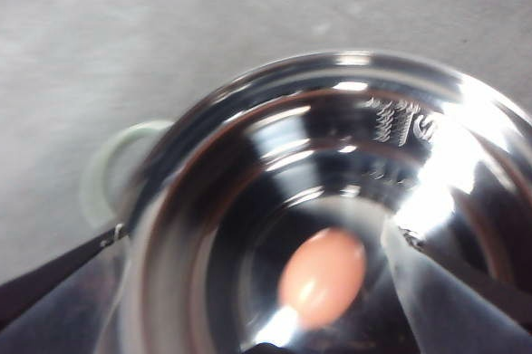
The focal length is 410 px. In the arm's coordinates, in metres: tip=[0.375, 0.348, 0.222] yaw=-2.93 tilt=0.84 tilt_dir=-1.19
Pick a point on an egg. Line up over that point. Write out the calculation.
Egg: at (323, 274)
Where the gripper would land: (294, 287)
Error right in the image ≈ 0.017 m
Error up in the image ≈ 0.007 m
Image right, in the arm's axes = (cos(yaw), sin(yaw)) = (cos(-2.93), sin(-2.93)) = (-0.978, -0.210)
Image up, in the arm's axes = (-sin(yaw), cos(yaw)) = (0.210, -0.978)
Move = error right · image right + error up · image up = 0.017 · (-0.978, -0.210) + 0.007 · (0.210, -0.978) = (-0.015, -0.010) m
Goal = tip + move = (0.375, 0.348) + (-0.015, -0.010) = (0.360, 0.338) m
Length of the move = √((-0.015)² + (-0.010)²) = 0.018 m
Lined up already (within 0.02 m)? 0.018 < 0.02, so yes
